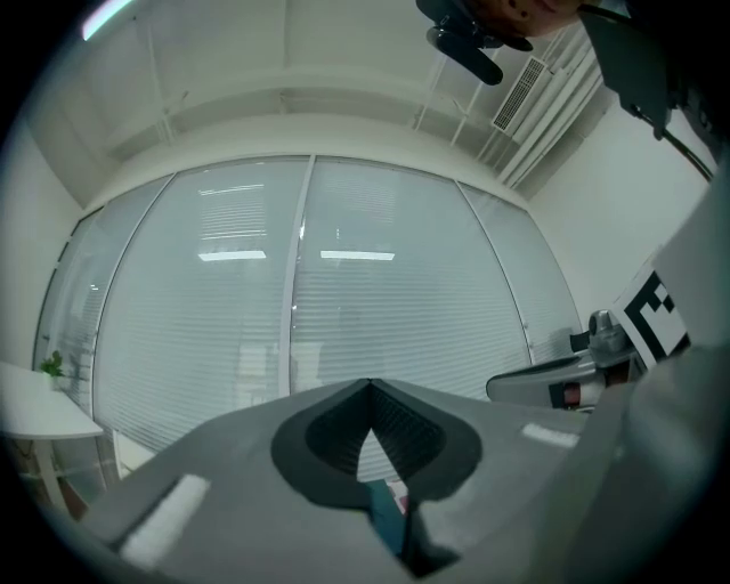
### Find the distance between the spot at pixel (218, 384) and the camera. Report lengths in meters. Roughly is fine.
0.38

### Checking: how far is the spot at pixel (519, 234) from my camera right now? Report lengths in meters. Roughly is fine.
1.07

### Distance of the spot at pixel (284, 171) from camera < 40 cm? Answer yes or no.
no

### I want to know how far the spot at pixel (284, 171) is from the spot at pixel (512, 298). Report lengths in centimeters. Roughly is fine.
144

